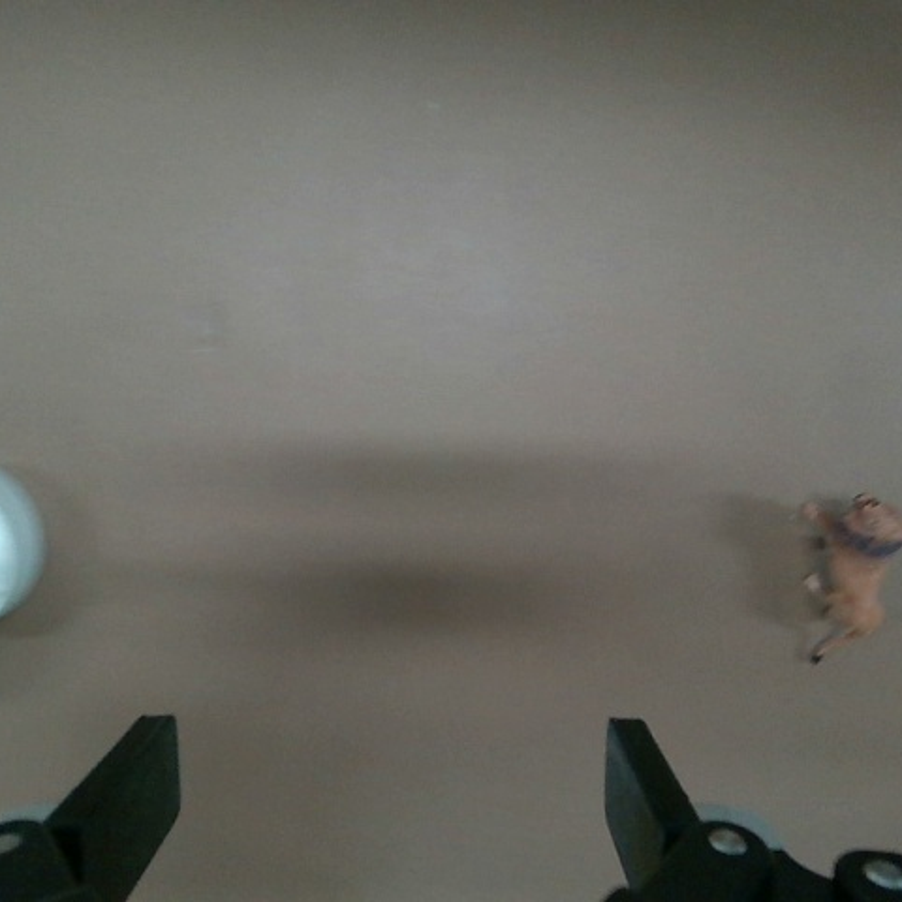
(1) Report fingertip-to-lion at x=850, y=574 range. (in cm)
Solution: 38.4cm
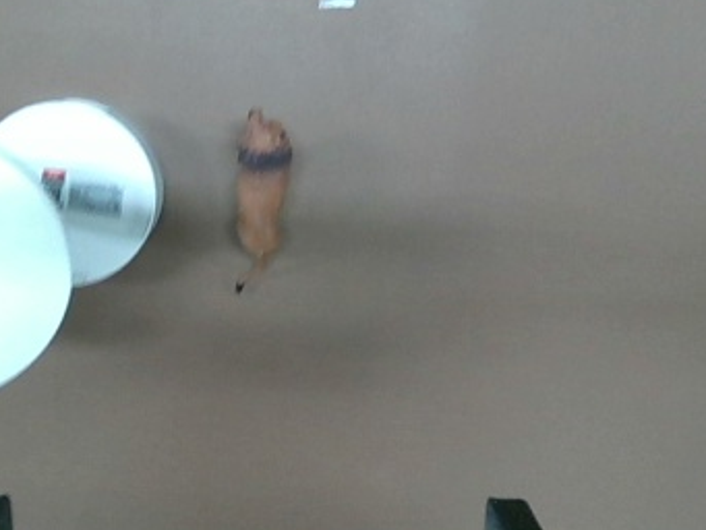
(2) Report fingertip-to-lion range. (in cm)
Solution: 32.6cm
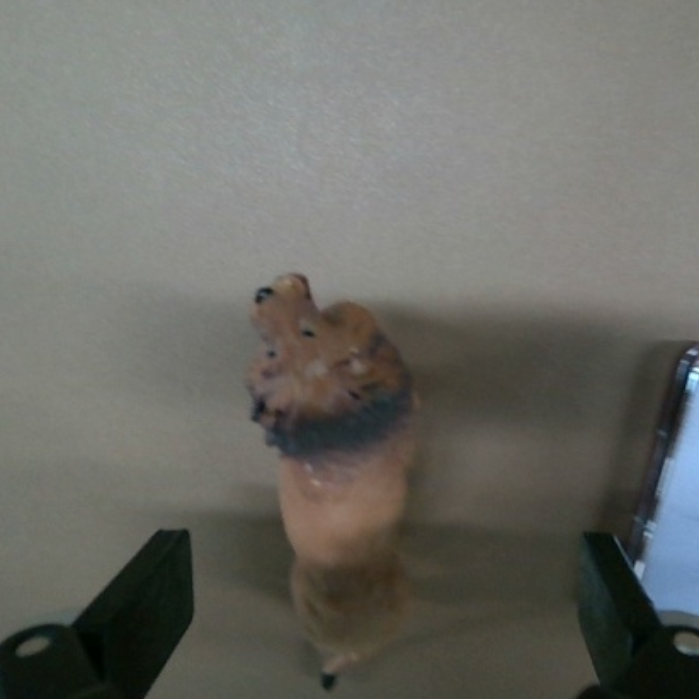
(3) Report fingertip-to-lion statue range. (in cm)
Solution: 4.1cm
